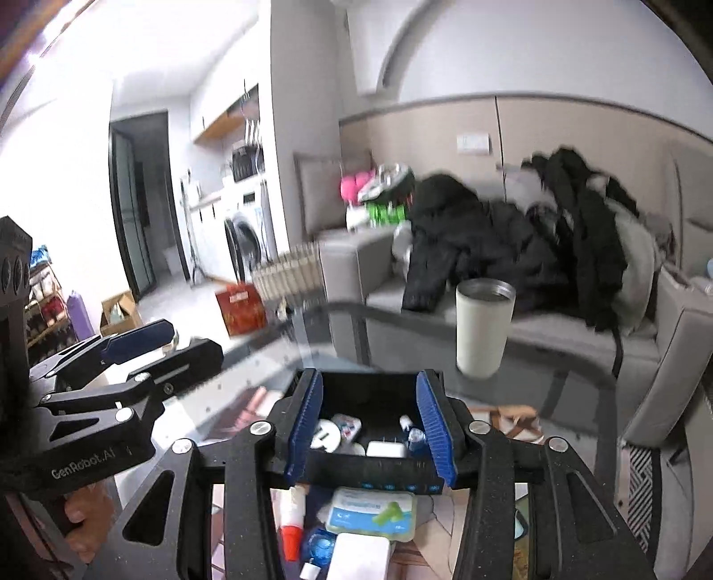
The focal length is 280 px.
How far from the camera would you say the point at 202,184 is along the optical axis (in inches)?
96.12

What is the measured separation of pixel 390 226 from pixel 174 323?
1794 mm

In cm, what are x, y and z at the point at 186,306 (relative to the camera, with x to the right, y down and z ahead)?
(-162.9, -2.9, 205.1)

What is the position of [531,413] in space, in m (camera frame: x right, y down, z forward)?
(0.210, 0.134, 0.291)

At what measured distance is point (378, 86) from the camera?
1217mm

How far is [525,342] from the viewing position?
0.441m

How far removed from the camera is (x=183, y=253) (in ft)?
8.162

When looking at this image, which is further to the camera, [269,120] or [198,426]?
[269,120]

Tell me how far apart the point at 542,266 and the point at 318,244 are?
106.8cm

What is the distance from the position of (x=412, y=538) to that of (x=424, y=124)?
161.8cm

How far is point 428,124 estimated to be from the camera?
1210 mm

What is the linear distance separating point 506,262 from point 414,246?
358mm

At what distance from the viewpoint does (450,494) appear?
21.8 centimetres

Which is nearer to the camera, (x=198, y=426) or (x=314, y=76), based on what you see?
(x=198, y=426)

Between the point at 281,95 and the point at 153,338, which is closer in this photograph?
the point at 153,338

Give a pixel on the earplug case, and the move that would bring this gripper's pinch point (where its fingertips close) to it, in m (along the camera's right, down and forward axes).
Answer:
[369, 512], offset (-0.001, 0.145, 0.067)

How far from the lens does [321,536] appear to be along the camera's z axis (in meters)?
0.179

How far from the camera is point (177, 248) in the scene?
2.459 meters
